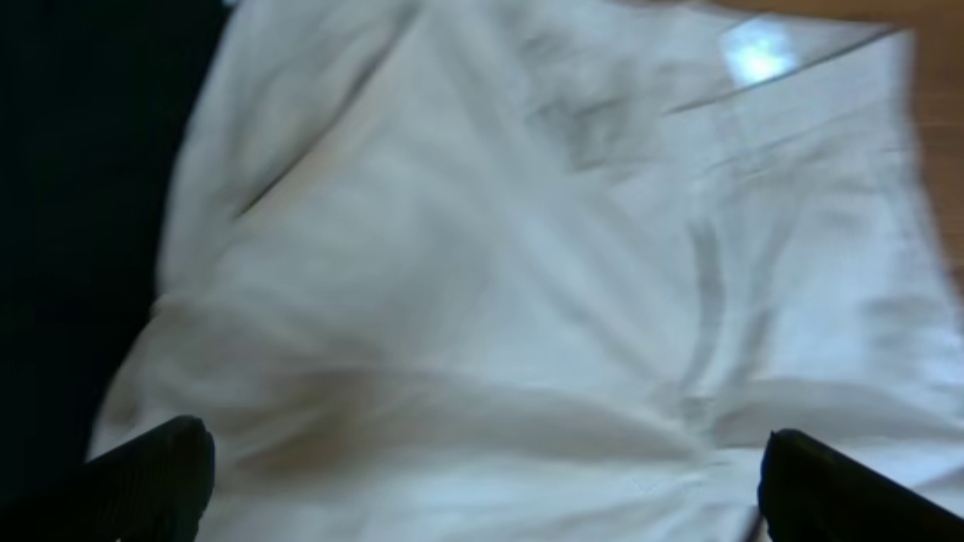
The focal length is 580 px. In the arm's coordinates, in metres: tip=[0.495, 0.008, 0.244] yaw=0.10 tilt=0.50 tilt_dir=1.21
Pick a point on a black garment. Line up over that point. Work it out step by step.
Black garment: pixel (73, 20)
Spot straight below the gripper: (388, 299)
Gap right in the image: about -0.157 m
Gap up in the image: about 0.142 m
Image right, in the arm's axes = (cos(yaw), sin(yaw)) = (cos(0.10), sin(0.10)) = (0.995, 0.100)
Image up, in the arm's axes = (-sin(yaw), cos(yaw)) = (-0.100, 0.995)
Move = gap right * image right + gap up * image up = -0.157 * (0.995, 0.100) + 0.142 * (-0.100, 0.995) = (-0.170, 0.126) m
Target = tip + move = (0.495, 0.008) + (-0.170, 0.126) = (0.325, 0.134) m
Distance to move = sqrt((-0.170)^2 + 0.126^2) = 0.212 m
Lined up before the move (within 0.02 m)? 0.212 >= 0.02, so no
